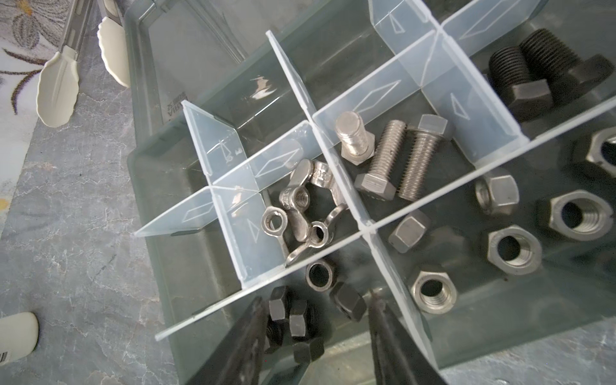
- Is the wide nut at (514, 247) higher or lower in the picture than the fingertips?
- Higher.
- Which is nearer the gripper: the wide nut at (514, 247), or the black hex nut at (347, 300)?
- The black hex nut.
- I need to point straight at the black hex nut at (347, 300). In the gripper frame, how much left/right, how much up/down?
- Right: 23 mm, down: 45 mm.
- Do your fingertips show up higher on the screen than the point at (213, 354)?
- Yes.
